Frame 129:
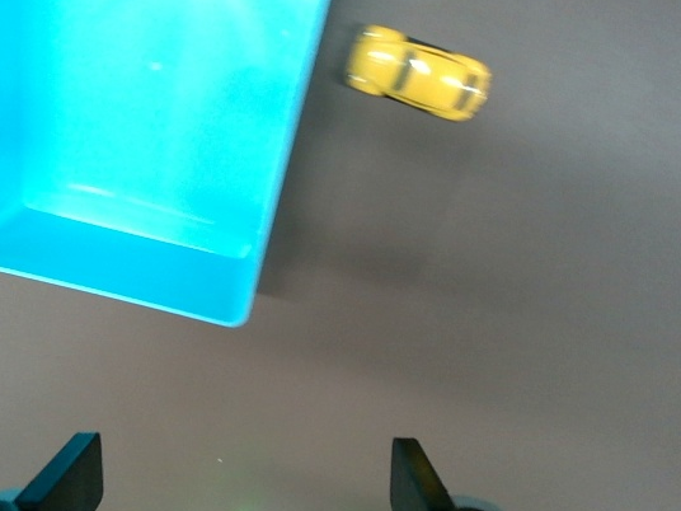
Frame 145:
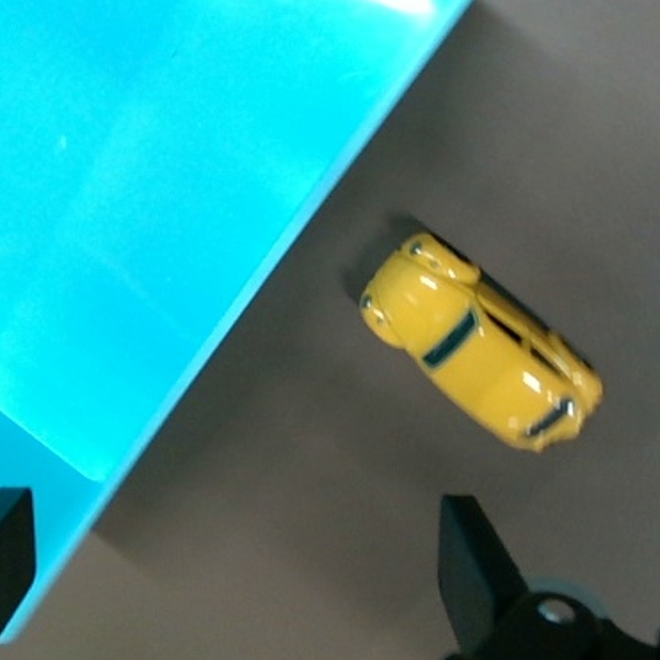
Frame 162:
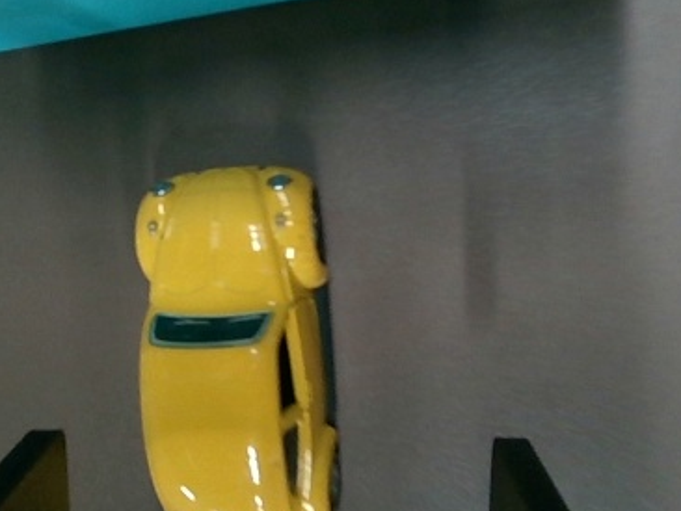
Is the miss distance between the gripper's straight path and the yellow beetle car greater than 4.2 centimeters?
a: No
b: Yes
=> a
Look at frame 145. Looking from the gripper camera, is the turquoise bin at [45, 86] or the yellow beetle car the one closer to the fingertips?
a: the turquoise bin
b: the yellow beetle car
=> b
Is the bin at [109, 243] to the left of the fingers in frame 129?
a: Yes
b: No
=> a
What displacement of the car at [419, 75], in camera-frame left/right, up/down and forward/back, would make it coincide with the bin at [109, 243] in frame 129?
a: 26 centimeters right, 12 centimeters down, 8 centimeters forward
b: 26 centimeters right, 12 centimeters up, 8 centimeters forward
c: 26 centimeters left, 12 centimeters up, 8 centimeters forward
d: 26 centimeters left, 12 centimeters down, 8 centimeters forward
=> d
